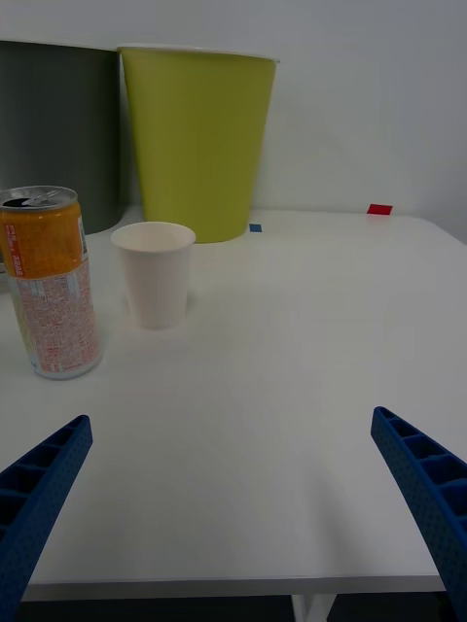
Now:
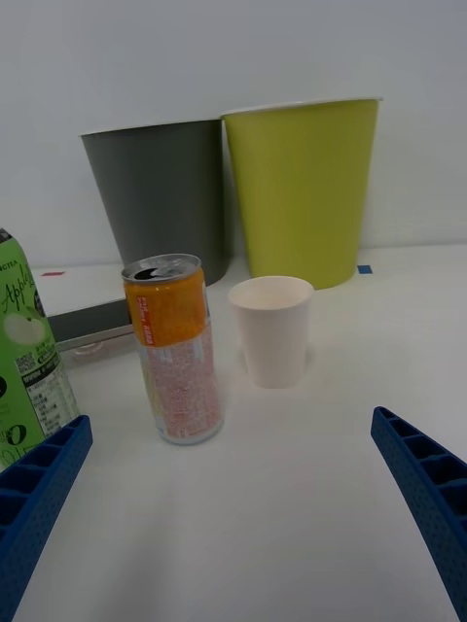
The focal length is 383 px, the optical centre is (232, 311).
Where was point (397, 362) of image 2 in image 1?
[269, 311]
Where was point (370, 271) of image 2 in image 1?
[260, 230]
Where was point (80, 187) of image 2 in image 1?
out of view
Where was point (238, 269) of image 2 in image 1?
[133, 217]
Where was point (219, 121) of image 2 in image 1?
[116, 54]
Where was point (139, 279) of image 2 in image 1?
[8, 206]
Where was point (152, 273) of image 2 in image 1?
[23, 203]
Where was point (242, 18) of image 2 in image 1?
out of view
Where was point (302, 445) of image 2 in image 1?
[173, 379]
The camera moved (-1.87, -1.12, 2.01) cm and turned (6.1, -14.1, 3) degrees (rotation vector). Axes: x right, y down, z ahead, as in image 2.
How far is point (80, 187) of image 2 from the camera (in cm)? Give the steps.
Match in image 1: out of view, so can't triangulate
Depth: about 69.1 cm
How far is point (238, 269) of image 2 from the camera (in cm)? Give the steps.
Match in image 1: (133, 217)
Lens distortion: small
Without the rotation = (133, 217) rotated by (-6.1, 14.1, -3) degrees = (227, 264)
Disparity in x = 227 - 238 = -11 px
Pixels from centre = 227 - 232 = -5 px
Depth = (focal length * move right - pixels from centre * move ahead) / disparity = (383 * (-1.87) - (-5) * 2.01) / (-11) = (-716.21 - (-10.05)) / (-11) = -706.16 / (-11) = 64.2 cm
